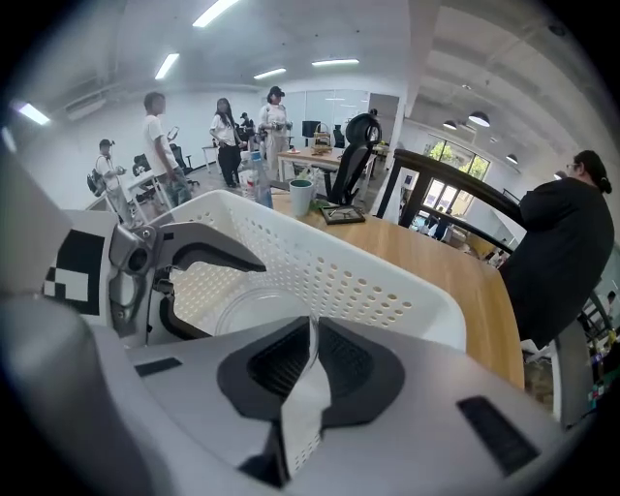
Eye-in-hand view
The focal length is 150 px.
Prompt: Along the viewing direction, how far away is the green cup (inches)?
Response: About 19.5 in.

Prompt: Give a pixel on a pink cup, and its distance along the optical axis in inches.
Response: I don't see any pink cup in this image.

